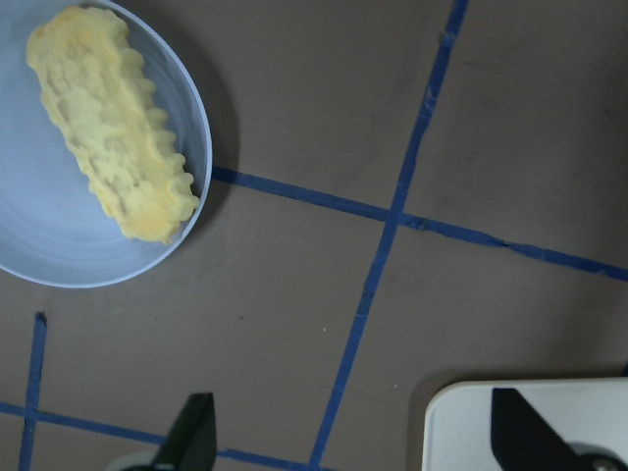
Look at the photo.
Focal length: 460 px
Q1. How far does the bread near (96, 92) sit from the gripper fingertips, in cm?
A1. About 23.0 centimeters

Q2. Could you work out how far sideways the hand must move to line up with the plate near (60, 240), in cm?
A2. Left: 20.2 centimeters

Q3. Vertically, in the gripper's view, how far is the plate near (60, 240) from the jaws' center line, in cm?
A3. Up: 3.4 centimeters

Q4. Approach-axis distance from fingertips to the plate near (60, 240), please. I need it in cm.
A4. About 18.3 centimeters

